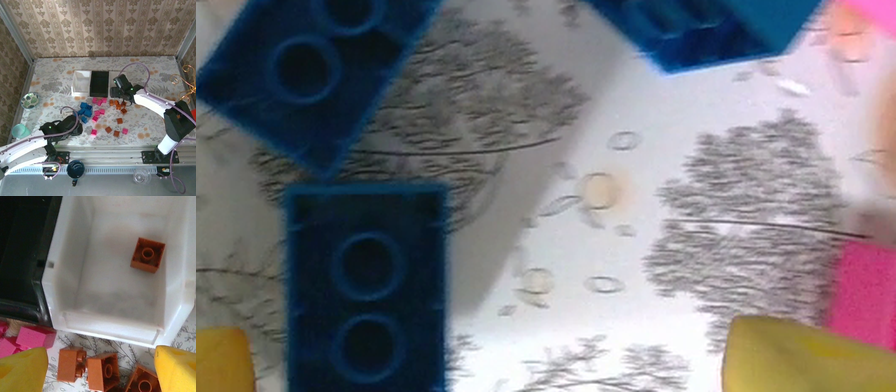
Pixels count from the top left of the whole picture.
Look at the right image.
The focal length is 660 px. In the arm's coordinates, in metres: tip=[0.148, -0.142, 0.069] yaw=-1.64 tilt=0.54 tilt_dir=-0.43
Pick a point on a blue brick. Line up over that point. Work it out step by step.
Blue brick: at (365, 308)
Going straight down, the gripper lands at: (446, 295)
Gap right in the picture ≈ -0.016 m
Gap up in the picture ≈ -0.002 m
Picture right, in the arm's axes = (cos(yaw), sin(yaw)) = (cos(-1.64), sin(-1.64)) = (-0.069, -0.998)
Picture up, in the arm's axes = (-sin(yaw), cos(yaw)) = (0.998, -0.069)
Move = gap right × picture right + gap up × picture up = -0.016 × (-0.069, -0.998) + (-0.002) × (0.998, -0.069) = (-0.001, 0.016) m
New position = tip + move = (0.148, -0.142) + (-0.001, 0.016) = (0.147, -0.126) m
Distance to move = √((-0.001)² + 0.016²) = 0.016 m
Lined up before moving (within 0.02 m)? 0.016 < 0.02, so yes
